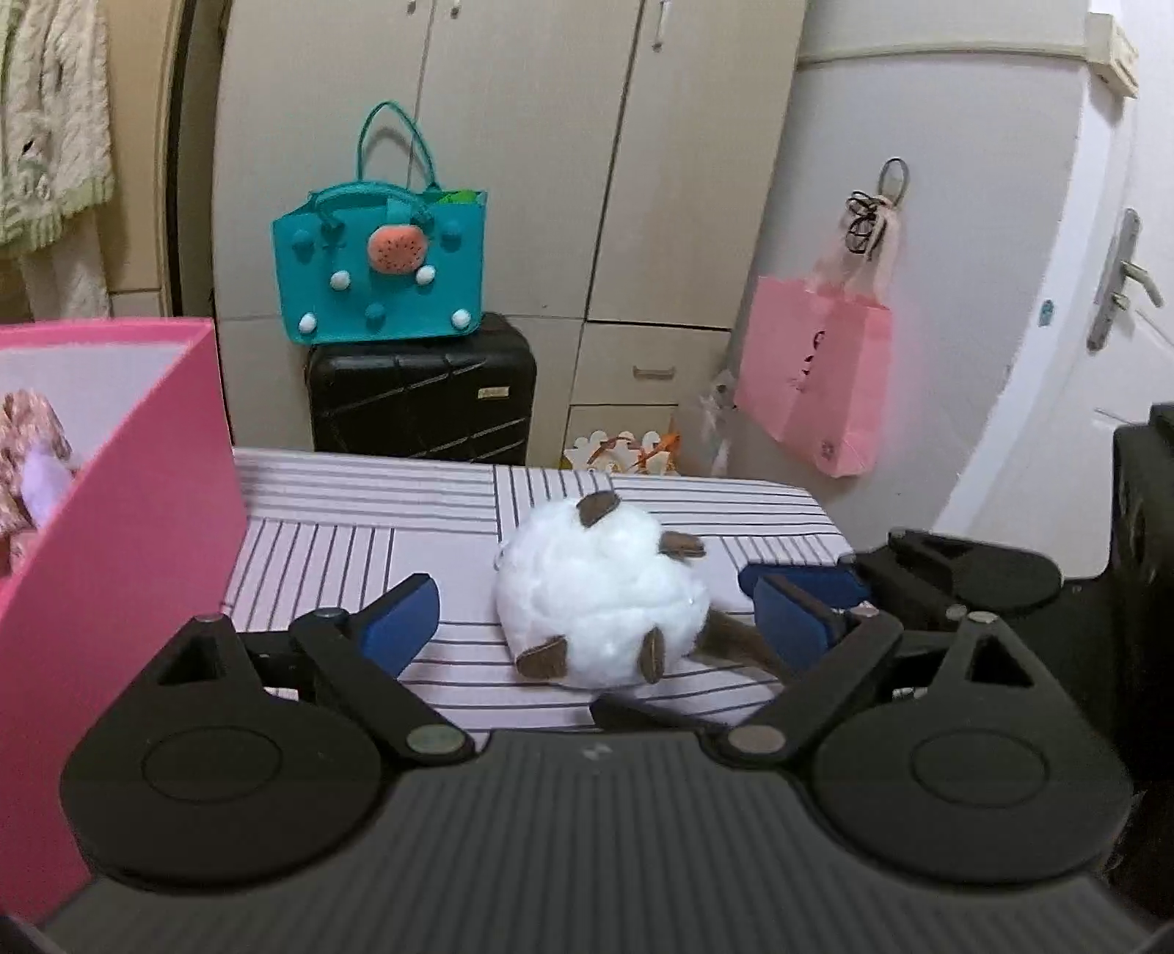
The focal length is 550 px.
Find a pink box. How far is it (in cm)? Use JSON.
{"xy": [136, 555], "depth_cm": 11.9}
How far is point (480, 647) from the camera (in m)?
0.210
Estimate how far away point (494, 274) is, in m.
0.905
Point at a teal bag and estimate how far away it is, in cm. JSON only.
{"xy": [373, 260], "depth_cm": 63.0}
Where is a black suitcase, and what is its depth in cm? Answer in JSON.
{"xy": [438, 398], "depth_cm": 75.6}
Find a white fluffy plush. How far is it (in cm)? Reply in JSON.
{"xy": [601, 584], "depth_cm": 17.9}
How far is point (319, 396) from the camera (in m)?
0.697
